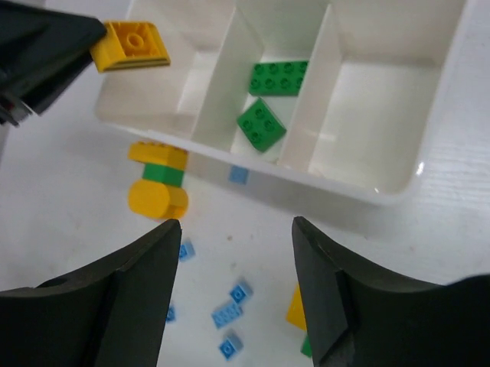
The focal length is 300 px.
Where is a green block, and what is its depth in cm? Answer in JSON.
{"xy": [261, 126], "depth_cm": 27.8}
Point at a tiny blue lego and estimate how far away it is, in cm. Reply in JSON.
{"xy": [232, 345], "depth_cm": 27.3}
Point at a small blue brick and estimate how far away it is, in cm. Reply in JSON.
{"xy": [242, 292], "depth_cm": 27.7}
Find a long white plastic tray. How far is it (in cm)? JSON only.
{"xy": [361, 120], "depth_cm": 25.7}
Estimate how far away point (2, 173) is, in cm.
55.3
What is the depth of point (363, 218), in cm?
24.8
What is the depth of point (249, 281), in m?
0.29
